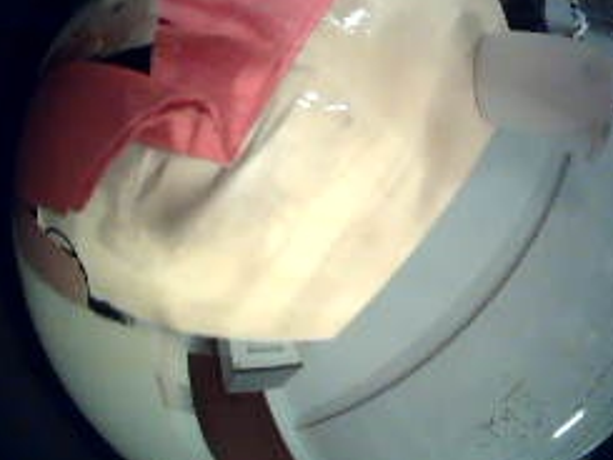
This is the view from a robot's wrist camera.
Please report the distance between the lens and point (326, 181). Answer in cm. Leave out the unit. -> 18.4
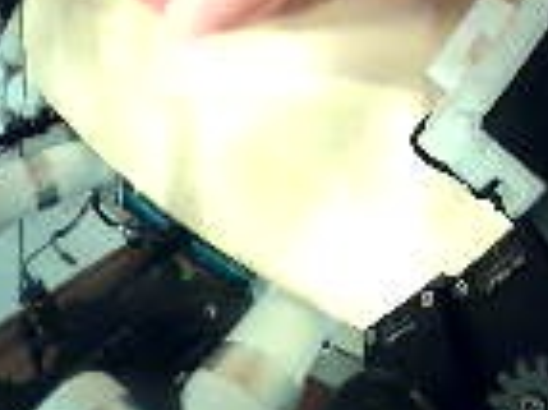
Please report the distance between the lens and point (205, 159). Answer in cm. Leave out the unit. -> 31.6
